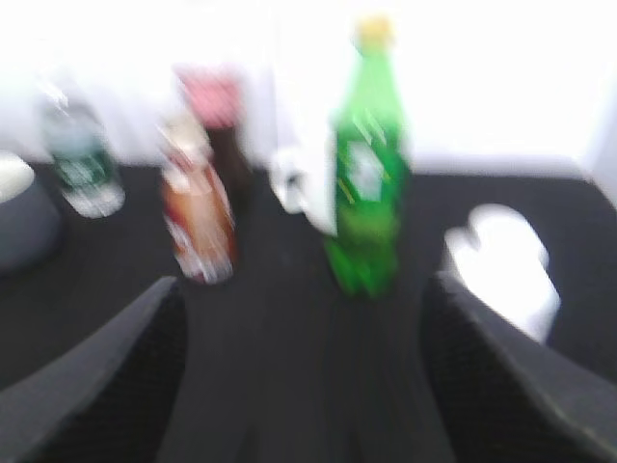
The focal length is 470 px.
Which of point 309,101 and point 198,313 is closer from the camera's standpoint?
point 198,313

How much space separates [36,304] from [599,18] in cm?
61.8

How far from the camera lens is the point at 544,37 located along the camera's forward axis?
523mm

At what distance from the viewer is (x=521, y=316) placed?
29.8 centimetres

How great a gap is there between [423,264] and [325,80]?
0.253 meters

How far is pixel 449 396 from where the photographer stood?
0.321 feet

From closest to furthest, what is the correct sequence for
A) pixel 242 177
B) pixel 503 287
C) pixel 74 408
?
pixel 74 408 → pixel 503 287 → pixel 242 177

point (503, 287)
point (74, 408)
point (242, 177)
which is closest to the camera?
point (74, 408)

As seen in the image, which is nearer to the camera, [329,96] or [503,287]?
[503,287]

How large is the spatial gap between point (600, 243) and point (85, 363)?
0.511 metres

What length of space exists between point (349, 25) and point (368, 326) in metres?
0.329

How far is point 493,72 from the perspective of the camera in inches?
21.61

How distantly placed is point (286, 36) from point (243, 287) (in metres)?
0.291

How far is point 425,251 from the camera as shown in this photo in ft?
1.507

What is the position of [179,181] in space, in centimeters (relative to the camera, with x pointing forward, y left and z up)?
(36.8, 10.2, 2.5)

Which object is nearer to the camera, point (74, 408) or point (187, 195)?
point (74, 408)

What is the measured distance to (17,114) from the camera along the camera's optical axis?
60.0 cm

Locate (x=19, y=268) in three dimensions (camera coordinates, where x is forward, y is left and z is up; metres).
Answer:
(0.428, 0.261, -0.049)

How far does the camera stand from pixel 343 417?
32.4 cm

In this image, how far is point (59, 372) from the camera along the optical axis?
73mm

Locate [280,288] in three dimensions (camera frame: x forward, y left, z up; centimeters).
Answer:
(41.5, 2.7, -6.6)

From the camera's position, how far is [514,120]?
58.2cm

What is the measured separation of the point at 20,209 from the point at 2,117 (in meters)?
0.252
